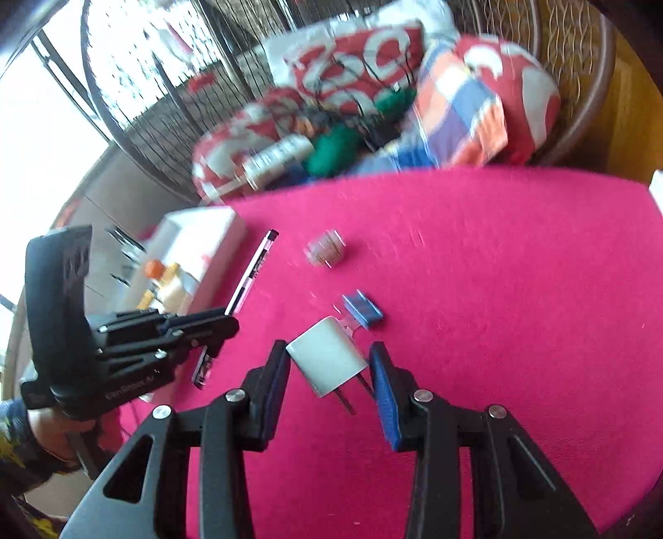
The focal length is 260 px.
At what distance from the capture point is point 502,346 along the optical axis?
0.168m

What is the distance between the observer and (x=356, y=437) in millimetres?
184

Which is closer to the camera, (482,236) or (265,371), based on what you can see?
(265,371)

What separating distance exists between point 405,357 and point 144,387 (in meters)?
0.191

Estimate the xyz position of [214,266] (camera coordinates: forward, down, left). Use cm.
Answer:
(32.6, -1.8, 15.8)

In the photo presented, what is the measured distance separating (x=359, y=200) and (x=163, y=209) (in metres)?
0.681

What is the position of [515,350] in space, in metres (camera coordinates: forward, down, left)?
(0.161, 0.058, -0.151)

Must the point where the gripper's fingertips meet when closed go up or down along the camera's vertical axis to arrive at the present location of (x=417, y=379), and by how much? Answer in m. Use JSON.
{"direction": "down", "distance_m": 0.045}

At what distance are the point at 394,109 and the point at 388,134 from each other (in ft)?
0.265

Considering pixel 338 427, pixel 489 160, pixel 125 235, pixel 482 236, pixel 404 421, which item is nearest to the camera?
pixel 404 421

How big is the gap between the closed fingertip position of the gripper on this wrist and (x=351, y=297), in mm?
118

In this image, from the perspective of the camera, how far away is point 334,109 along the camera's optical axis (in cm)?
56.4

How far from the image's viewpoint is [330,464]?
17.9 cm

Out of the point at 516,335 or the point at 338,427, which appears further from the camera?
the point at 338,427

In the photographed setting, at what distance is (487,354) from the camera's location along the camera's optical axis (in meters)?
0.172

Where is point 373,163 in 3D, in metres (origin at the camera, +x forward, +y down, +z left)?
(0.390, -0.193, -0.075)

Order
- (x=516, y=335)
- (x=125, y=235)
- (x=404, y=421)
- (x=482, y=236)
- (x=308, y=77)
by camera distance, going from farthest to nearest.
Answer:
1. (x=308, y=77)
2. (x=125, y=235)
3. (x=482, y=236)
4. (x=516, y=335)
5. (x=404, y=421)

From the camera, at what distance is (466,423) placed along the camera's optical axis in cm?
6.1

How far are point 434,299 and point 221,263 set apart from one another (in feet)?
0.911

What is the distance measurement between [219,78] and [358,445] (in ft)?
2.995

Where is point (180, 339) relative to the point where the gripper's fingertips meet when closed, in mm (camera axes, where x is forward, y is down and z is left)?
(12, 2, 97)

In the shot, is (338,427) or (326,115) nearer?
(338,427)

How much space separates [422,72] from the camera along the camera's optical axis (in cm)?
38.4

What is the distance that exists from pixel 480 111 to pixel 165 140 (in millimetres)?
672

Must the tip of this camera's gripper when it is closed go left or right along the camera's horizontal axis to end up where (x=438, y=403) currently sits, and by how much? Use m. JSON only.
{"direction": "right", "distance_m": 0.033}

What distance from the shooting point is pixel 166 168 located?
1.580ft

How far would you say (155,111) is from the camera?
17.49 inches
